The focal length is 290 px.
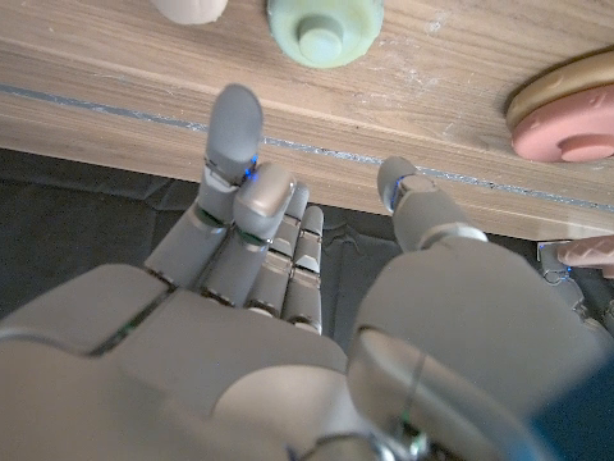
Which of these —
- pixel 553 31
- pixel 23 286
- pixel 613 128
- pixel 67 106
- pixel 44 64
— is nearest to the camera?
pixel 553 31

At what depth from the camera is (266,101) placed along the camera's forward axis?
270 mm

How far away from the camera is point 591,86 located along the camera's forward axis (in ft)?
0.628

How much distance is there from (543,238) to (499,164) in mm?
499

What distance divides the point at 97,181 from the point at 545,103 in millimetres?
646

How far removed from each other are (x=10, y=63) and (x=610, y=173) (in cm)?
62.6

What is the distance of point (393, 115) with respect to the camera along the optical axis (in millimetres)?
275

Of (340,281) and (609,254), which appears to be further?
(340,281)

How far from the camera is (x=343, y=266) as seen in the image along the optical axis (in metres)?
0.624

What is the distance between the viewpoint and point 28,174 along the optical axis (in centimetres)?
49.9

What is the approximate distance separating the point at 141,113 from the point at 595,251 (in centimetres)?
42.6

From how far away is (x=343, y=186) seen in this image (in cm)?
49.0

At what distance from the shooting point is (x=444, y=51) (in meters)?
0.198

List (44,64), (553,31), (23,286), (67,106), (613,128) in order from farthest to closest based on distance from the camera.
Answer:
(23,286), (67,106), (44,64), (613,128), (553,31)

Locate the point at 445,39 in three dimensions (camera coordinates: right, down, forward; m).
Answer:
(0.085, -0.109, 0.188)

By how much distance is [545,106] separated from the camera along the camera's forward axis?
0.684ft

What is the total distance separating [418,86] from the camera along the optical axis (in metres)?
0.232

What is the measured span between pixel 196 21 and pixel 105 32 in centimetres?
10.3

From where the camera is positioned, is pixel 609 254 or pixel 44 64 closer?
pixel 609 254

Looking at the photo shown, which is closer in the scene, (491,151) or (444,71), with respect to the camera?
(444,71)

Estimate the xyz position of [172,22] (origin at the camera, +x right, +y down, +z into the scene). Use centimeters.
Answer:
(-9.2, -12.9, 19.1)

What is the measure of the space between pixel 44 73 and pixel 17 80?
0.150 feet

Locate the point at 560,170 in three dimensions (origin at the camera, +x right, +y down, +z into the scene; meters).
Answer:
(0.292, -0.063, 0.356)
